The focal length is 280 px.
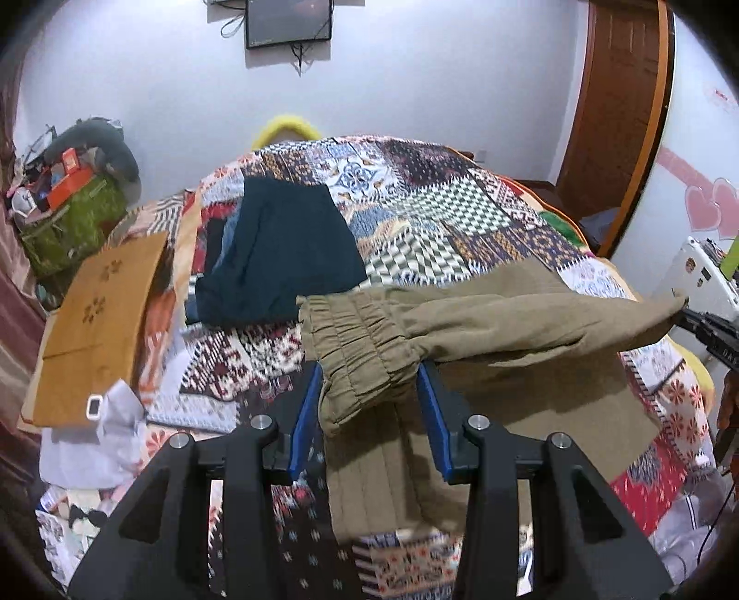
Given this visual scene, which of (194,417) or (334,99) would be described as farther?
(334,99)

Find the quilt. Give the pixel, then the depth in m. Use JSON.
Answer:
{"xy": [415, 221], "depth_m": 0.449}

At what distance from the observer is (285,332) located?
38.0 cm

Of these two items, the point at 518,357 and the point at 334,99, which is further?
the point at 334,99

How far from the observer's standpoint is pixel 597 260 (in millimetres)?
393

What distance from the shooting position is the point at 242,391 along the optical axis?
286 mm

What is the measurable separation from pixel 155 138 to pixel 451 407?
1.676 m

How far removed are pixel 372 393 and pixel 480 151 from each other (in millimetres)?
2031

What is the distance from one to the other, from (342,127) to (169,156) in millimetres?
955

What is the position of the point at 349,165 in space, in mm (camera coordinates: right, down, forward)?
(-56, -341, 678)

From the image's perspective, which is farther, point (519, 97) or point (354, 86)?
point (519, 97)

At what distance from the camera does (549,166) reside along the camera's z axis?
6.333 ft

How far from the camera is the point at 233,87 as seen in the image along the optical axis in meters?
0.971

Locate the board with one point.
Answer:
[101,323]

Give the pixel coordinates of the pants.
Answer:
(508, 318)

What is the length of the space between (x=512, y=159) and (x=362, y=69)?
1.321 meters

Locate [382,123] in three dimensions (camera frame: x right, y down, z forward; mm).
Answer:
(65, -973, 1376)

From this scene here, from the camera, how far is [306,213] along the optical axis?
1.633ft

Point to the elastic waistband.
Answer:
(364, 350)

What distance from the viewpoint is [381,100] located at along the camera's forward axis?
1.273 m

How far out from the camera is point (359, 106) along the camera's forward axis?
1267mm
